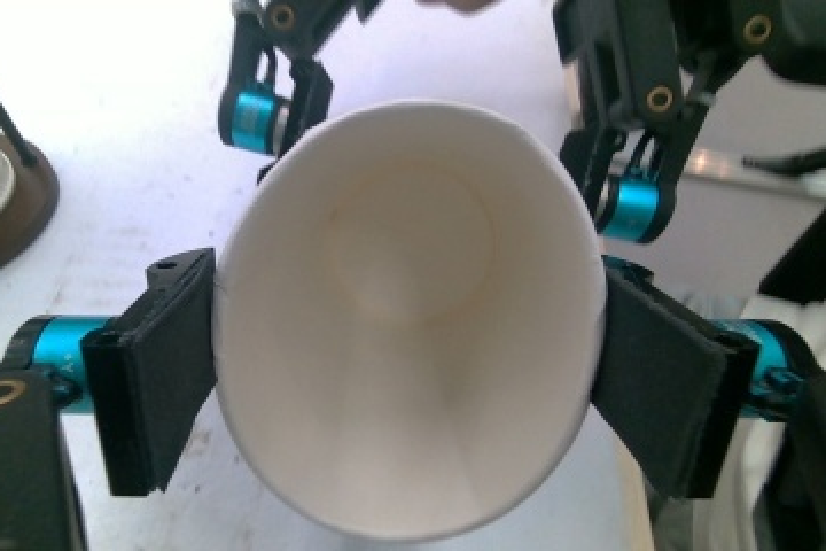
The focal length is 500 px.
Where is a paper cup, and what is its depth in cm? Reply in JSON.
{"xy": [411, 292], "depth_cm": 14.4}
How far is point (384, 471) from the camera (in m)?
0.105
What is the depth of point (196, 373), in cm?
8.8
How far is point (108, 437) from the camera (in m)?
0.073
